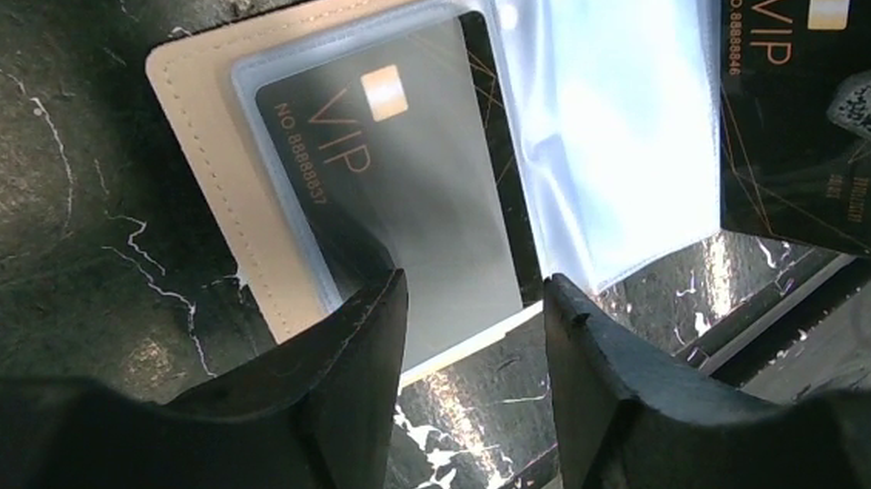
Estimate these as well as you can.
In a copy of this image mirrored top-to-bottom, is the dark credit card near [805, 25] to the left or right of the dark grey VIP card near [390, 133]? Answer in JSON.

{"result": "right"}

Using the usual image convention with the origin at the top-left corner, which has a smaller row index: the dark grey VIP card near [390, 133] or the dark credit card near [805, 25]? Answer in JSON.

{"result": "the dark credit card"}

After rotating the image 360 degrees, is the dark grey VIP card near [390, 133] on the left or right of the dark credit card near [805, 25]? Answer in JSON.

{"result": "left"}

